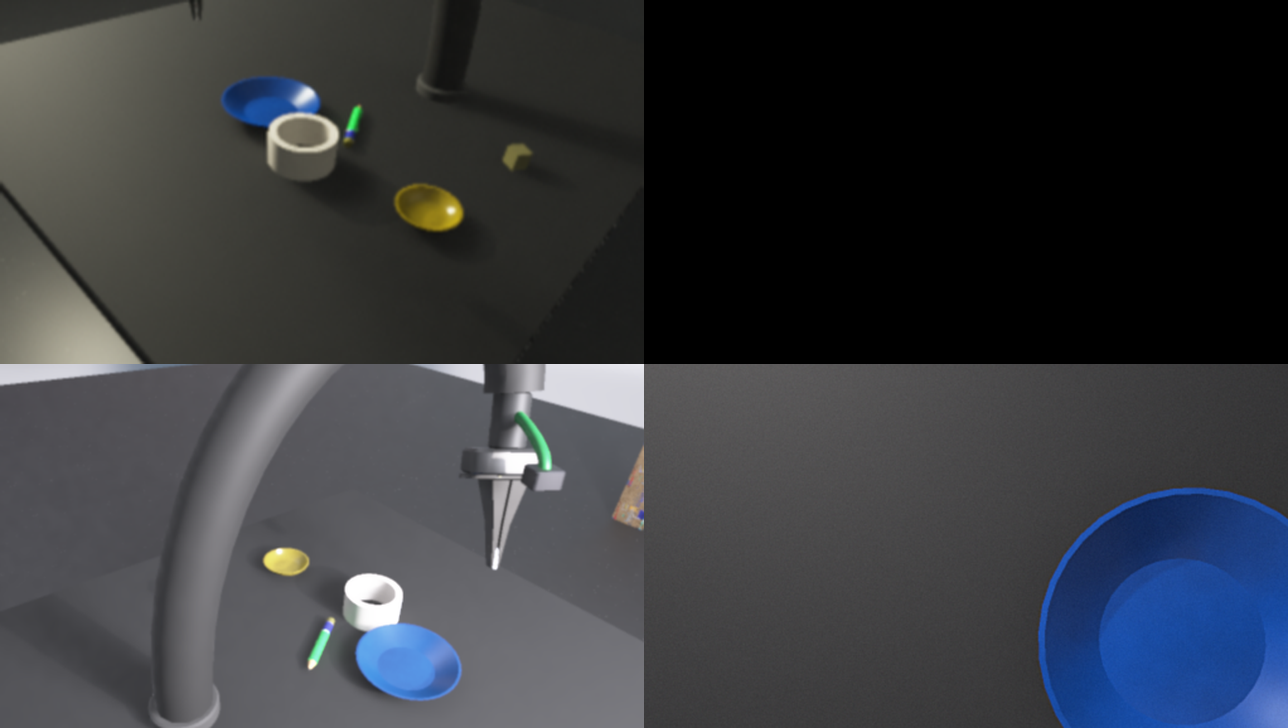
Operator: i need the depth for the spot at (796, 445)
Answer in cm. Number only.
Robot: 32.0
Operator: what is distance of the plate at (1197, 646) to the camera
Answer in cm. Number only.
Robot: 30.0
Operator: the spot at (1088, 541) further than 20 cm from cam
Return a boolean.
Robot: True
